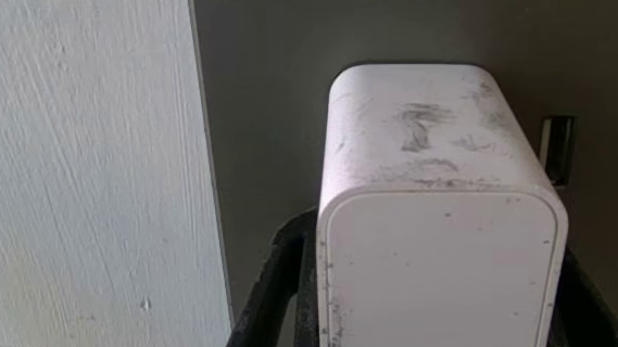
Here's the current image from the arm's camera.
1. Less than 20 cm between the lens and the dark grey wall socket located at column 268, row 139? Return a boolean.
True
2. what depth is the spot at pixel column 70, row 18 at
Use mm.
It's roughly 138 mm from the lens.
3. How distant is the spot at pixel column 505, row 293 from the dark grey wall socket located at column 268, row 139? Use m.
That's roughly 0.059 m.
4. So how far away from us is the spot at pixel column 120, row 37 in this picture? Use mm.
Somewhere near 138 mm.
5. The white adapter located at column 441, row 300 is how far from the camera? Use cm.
I'd estimate 9.1 cm.
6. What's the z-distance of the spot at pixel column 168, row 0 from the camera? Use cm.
Roughly 13.5 cm.
